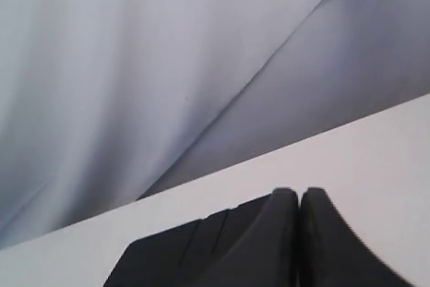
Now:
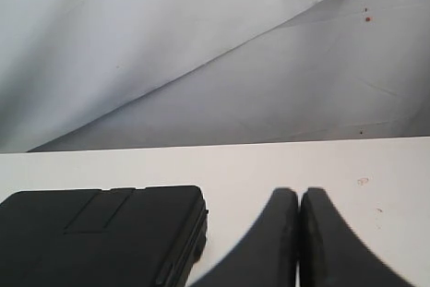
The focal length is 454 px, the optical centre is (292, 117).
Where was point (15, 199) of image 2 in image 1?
[132, 250]
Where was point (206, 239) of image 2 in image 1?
hidden
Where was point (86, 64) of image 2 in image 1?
[158, 105]
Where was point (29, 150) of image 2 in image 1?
[139, 197]
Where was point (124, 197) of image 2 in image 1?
[221, 220]
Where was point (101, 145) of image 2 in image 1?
[196, 173]
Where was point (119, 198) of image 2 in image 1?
[218, 222]
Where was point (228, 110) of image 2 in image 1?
[297, 104]
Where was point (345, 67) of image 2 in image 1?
[397, 23]
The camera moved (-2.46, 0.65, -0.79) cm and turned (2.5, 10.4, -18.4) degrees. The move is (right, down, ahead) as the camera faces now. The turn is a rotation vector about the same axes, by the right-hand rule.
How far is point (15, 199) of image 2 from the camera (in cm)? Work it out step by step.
In image 1: (132, 250)
Lens distortion: small
Corrected for the turn = (132, 250) rotated by (-2.5, -10.4, 18.4) degrees = (-12, 207)
Disparity in x = -12 - 15 = -27 px
Pixels from centre = -12 - 292 = -304 px
Depth = (focal length · move right - pixels from centre · move ahead) / disparity = (454 · (-2.46) - (-304) · (-0.79)) / (-27) = (-1116.84 - 240.16) / (-27) = -1357 / (-27) = 50.3 cm
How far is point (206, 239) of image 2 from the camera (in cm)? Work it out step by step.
In image 1: hidden, so can't triangulate
Depth ≈ 50.3 cm
